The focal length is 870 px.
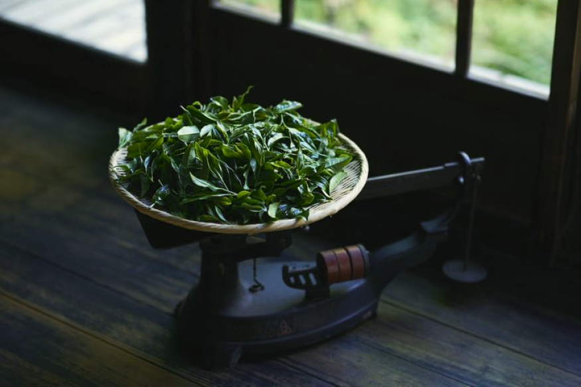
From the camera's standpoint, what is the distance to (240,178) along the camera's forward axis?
6.53 feet

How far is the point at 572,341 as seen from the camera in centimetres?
233

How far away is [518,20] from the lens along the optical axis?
299cm

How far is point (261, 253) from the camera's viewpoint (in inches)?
86.1

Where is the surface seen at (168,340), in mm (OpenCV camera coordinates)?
(-324, 392, 2320)

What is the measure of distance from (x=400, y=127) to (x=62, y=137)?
1365 mm

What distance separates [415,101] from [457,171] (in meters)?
0.42

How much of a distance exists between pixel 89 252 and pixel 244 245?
2.33 feet

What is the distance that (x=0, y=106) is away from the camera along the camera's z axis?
3.55 metres

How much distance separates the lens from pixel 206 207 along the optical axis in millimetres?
1904

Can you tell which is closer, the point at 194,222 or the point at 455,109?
the point at 194,222

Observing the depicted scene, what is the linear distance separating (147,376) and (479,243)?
1.14 m

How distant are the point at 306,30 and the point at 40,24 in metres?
1.35

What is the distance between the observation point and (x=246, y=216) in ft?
6.20

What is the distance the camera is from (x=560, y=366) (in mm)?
2240

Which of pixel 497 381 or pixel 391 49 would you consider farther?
pixel 391 49

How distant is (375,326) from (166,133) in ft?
2.60

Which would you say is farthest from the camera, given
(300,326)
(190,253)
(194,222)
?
(190,253)

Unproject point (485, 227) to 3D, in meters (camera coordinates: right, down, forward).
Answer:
(0.61, 0.11, 2.70)

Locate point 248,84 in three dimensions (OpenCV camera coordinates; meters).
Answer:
(-0.15, -0.38, 3.01)

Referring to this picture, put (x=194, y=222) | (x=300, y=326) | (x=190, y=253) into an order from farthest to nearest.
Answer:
(x=190, y=253) > (x=300, y=326) > (x=194, y=222)

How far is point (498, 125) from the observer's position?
253 centimetres

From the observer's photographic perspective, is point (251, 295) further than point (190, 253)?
No
